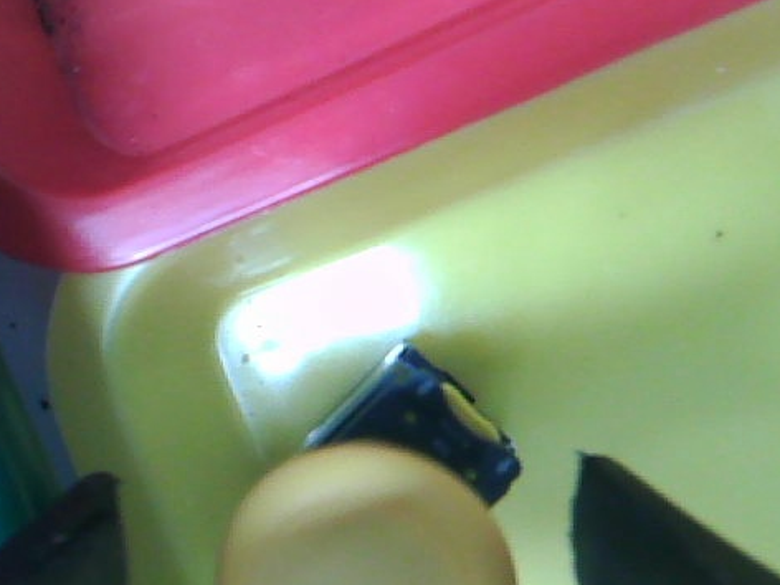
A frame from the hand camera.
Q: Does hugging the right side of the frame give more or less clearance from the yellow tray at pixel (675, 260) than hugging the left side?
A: less
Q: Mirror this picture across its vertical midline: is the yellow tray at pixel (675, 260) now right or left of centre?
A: left
